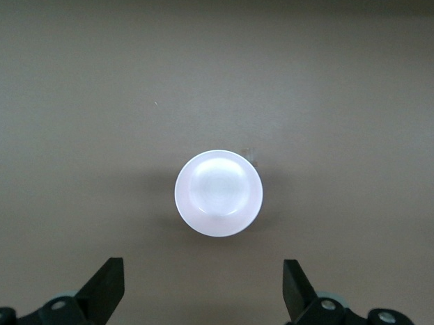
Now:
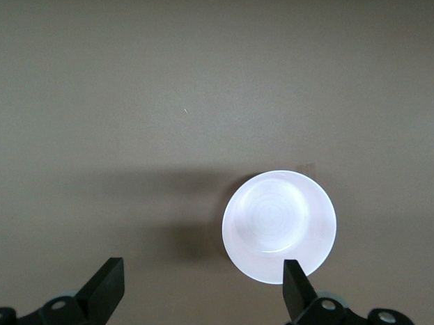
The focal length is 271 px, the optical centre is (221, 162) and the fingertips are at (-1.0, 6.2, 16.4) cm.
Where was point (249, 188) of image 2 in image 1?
[200, 164]
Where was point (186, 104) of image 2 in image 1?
[156, 97]
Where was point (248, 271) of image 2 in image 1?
[203, 230]
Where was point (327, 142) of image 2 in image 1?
[266, 131]
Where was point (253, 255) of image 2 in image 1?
[205, 217]
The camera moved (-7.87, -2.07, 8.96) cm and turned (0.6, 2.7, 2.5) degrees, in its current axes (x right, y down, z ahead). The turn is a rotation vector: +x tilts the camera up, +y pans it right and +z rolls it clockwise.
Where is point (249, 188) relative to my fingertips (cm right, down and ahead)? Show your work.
In image 1: (200, 164)
Lens distortion: small
With the camera's turn undone = (200, 164) rotated by (-0.6, -2.7, -2.5) degrees = (187, 168)
Disparity in x = 187 - 249 = -62 px
Pixels from centre = 187 - 221 = -34 px
Depth = (focal length · move right - pixels from centre · move ahead) / disparity = (271 · (-7.87) - (-34) · 8.96) / (-62) = (-2132.77 - (-304.64)) / (-62) = -1828.13 / (-62) = 29.5 cm
Right of the camera = (x - centre x) · depth / focal length = (249 - 221) · 29.5 / 271 = 3.0 cm
Down from the camera = (y - centre y) · depth / focal length = (188 - 162) · 29.5 / 271 = 2.8 cm
From the fingertips = (right, down, depth) - fingertips = (3.0, 2.8, 29.5) - (-1.0, 6.2, 16.4) = (4.0, -3.4, 13.1) cm
Between the fingers? no
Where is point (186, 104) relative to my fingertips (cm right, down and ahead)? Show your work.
In image 1: (156, 97)
Lens distortion: small
With the camera's turn undone = (156, 97) rotated by (-0.6, -2.7, -2.5) degrees = (140, 102)
Disparity in x = 140 - 186 = -46 px
Pixels from centre = 140 - 221 = -81 px
Depth = (focal length · move right - pixels from centre · move ahead) / disparity = (271 · (-7.87) - (-81) · 8.96) / (-46) = (-2132.77 - (-725.76)) / (-46) = -1407.01 / (-46) = 30.6 cm
Right of the camera = (x - centre x) · depth / focal length = (186 - 221) · 30.6 / 271 = -4.0 cm
Down from the camera = (y - centre y) · depth / focal length = (104 - 162) · 30.6 / 271 = -6.5 cm
From the fingertips = (right, down, depth) - fingertips = (-4.0, -6.5, 30.6) - (-1.0, 6.2, 16.4) = (-3.0, -12.7, 14.2) cm
Between the fingers? no
